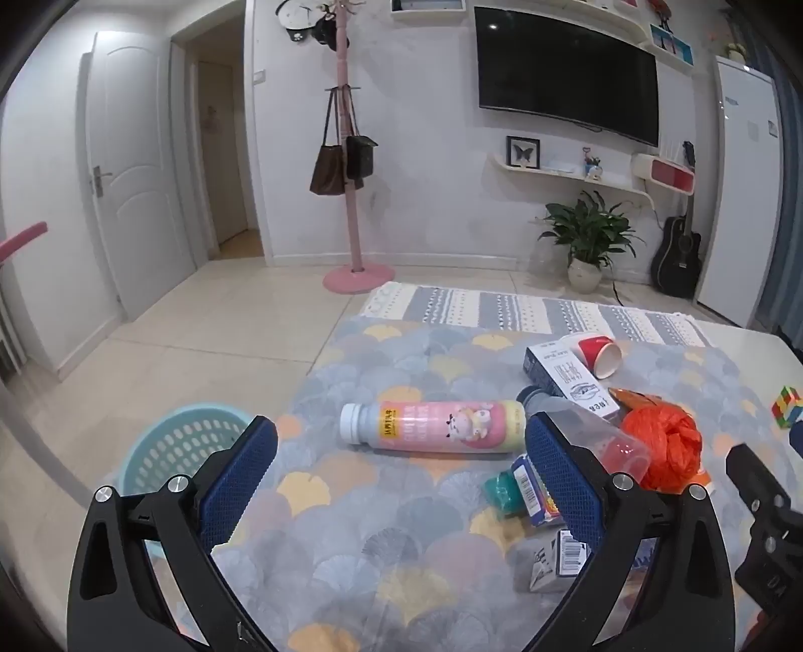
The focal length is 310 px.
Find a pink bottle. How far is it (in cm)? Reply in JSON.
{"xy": [461, 426], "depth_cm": 25.4}
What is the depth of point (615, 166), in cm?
122.9
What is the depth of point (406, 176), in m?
1.486
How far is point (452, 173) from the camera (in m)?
1.445
